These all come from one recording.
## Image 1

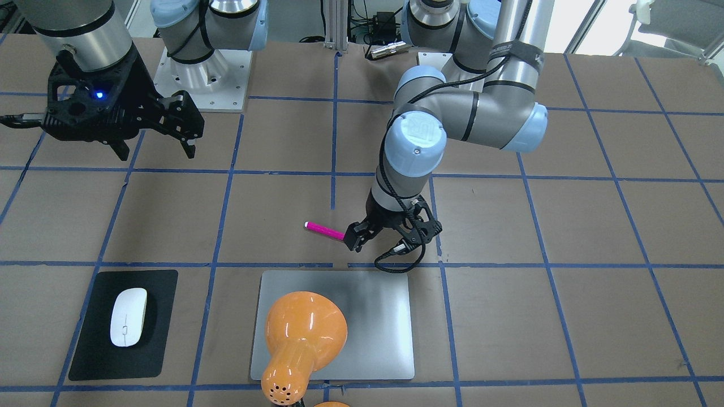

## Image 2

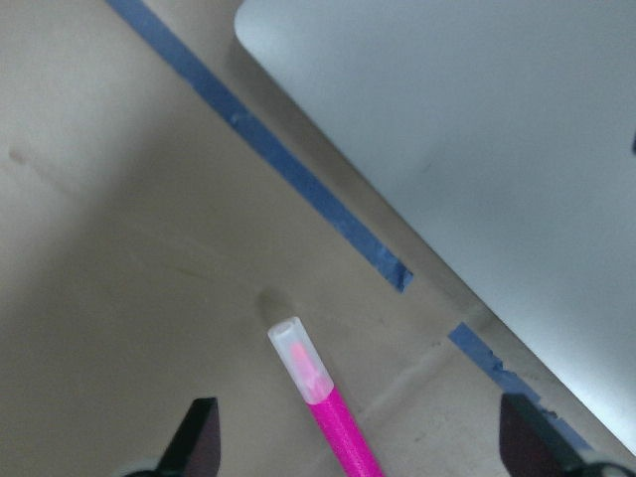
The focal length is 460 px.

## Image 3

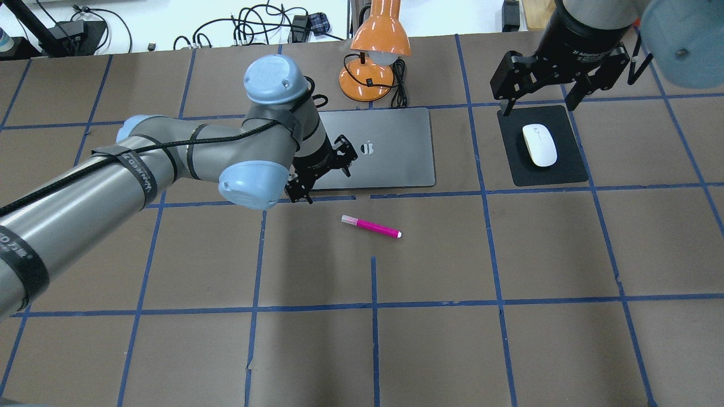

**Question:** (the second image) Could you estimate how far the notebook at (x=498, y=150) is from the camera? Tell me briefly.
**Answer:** Maybe 19.0 centimetres.

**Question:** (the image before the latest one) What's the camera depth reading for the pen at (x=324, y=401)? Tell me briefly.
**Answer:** 20.4 centimetres.

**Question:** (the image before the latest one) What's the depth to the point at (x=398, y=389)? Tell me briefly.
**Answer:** Its depth is about 21.9 centimetres.

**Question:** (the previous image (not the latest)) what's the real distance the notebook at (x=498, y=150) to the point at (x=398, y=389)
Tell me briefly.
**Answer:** Around 11.7 centimetres.

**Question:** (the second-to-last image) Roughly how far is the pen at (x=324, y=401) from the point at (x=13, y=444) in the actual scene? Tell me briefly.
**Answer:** The distance is about 14.5 centimetres.

